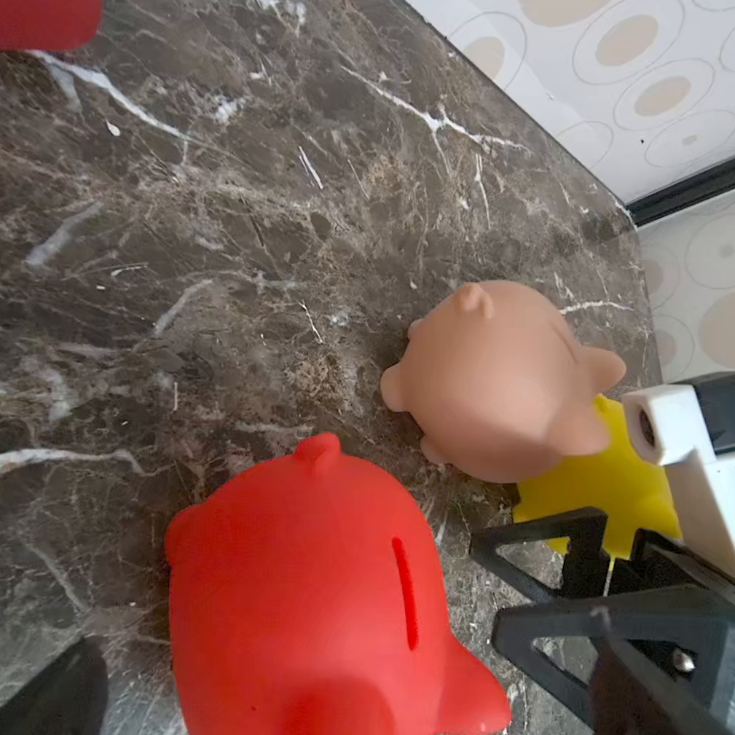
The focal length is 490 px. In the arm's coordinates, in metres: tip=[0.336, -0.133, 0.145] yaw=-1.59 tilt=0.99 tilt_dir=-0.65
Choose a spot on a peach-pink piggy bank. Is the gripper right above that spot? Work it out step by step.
Peach-pink piggy bank: pixel (495, 381)
Going straight down, the gripper lands at: (115, 602)
Error right in the picture ~ 0.162 m
Error up in the picture ~ 0.099 m
Picture right, in the arm's axes = (cos(yaw), sin(yaw)) = (cos(-1.59), sin(-1.59)) = (-0.019, -1.000)
Picture up, in the arm's axes = (-sin(yaw), cos(yaw)) = (1.000, -0.019)
Move = error right * picture right + error up * picture up = 0.162 * (-0.019, -1.000) + 0.099 * (1.000, -0.019) = (0.096, -0.164) m
Goal = tip + move = (0.336, -0.133) + (0.096, -0.164) = (0.432, -0.297) m
Length of the move = sqrt(0.096**2 + (-0.164)**2) = 0.190 m
Lined up (within 0.02 m)? 0.190 >= 0.02, so no
